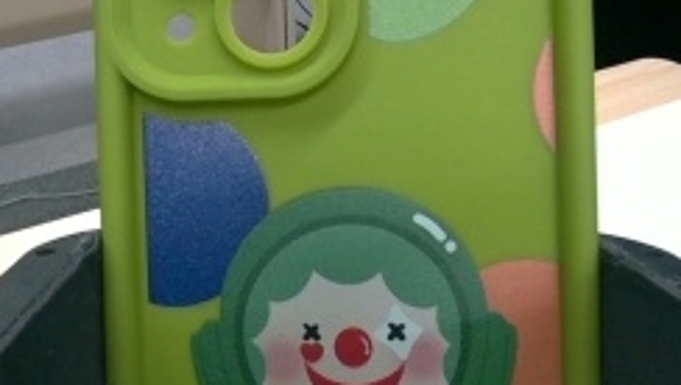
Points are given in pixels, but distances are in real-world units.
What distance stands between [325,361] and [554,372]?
32 millimetres

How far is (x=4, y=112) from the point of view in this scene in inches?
70.22

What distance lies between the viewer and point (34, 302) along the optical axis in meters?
0.068

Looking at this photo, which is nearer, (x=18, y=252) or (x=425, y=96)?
(x=425, y=96)

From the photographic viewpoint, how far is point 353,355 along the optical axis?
84 mm

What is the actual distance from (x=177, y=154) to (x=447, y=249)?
0.132ft

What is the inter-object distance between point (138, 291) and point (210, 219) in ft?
0.048

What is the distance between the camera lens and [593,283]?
0.086 metres

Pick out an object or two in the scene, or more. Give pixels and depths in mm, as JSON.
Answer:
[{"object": "lime-green clown-print silicone phone case", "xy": [341, 235], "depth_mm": 84}]

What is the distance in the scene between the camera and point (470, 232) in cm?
8.5

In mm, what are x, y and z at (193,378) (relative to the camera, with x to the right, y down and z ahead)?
(-21, 26, 83)

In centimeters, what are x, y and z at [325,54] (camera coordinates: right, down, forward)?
(-0.2, -1.9, 8.6)

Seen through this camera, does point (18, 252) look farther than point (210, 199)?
Yes

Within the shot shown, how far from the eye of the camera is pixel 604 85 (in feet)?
1.970

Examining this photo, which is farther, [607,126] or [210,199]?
[607,126]

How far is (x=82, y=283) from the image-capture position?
0.078 metres

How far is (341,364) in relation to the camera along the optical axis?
0.084m

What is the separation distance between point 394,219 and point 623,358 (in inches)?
1.38
